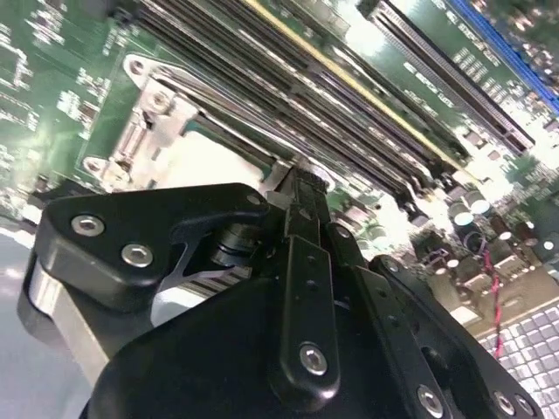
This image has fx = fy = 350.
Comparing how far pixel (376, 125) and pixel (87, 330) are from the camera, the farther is pixel (376, 125).
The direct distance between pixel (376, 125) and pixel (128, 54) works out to 10.3 centimeters.
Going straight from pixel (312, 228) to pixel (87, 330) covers 7.3 centimeters.
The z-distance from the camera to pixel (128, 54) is 13.2 centimeters.
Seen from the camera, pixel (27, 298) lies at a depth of 7.8 centimeters.
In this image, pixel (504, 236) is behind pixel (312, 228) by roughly 5.6 centimeters.
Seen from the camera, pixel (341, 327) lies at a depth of 8.7 centimeters.
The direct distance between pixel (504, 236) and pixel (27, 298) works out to 19.7 centimeters.
